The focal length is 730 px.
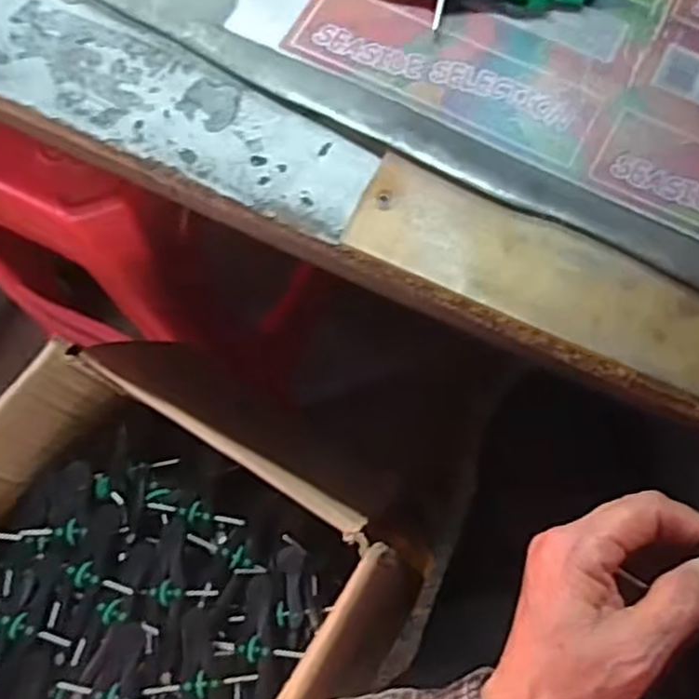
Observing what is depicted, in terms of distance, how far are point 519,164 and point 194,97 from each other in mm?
180

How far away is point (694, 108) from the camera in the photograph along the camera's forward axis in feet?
1.24

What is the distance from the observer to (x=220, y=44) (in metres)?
0.42

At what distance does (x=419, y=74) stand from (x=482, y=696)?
31.1 centimetres

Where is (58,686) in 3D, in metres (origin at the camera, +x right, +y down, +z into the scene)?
(-0.192, 0.230, 0.513)

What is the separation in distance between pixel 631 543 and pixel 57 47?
398 mm

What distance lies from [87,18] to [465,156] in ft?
0.76

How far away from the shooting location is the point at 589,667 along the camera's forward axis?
0.26 m

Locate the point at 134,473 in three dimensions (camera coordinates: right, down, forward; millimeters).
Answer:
(-156, 94, 569)

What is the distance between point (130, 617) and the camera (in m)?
0.52

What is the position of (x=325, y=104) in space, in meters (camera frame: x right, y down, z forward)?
(-0.009, -0.131, 0.401)

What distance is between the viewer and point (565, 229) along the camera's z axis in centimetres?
35.9

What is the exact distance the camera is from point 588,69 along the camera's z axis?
0.39m

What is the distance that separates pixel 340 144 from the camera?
15.48 inches

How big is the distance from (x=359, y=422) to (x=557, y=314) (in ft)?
1.55

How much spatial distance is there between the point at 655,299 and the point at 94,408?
1.418 ft

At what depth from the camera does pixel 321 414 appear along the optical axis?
2.633 feet

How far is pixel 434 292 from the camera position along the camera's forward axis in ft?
1.20
